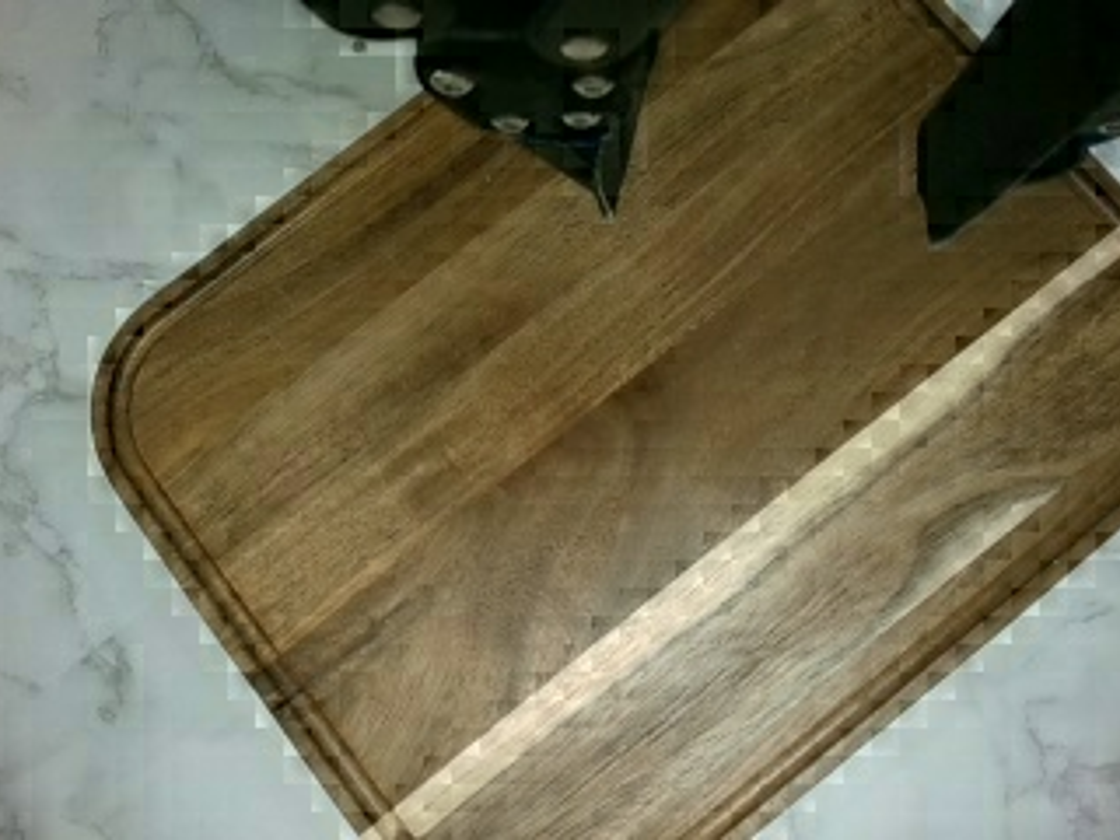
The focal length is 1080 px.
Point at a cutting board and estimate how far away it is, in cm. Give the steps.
Pixel: (596, 495)
Edge pixels: (443, 112), (899, 711)
Span in the image = √((899 − 443)² + (711 − 112)²) = 753 px
Physical span ≈ 30.8 cm
Depth = focal length × physical span / span in the image = 1080 × 30.8 / 753 = 44.2 cm
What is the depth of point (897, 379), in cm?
43.5
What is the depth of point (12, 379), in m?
0.461
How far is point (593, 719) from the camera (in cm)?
41.6
